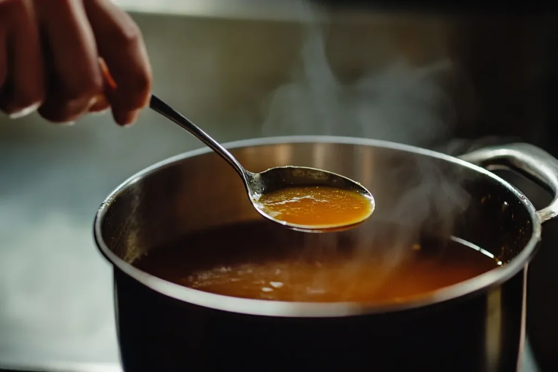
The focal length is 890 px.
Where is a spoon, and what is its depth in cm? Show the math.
Location: (275, 177)
Edge pixels: (149, 105), (364, 220)
Apparent span = √((364 − 149)² + (220 − 105)²) = 244 px
True span ≈ 13.0 cm
Distance = focal length × true span ÷ apparent span = 890 × 13.0 ÷ 244 = 47.4 cm
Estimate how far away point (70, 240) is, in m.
0.590
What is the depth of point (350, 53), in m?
0.721
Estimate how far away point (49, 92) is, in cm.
39.3
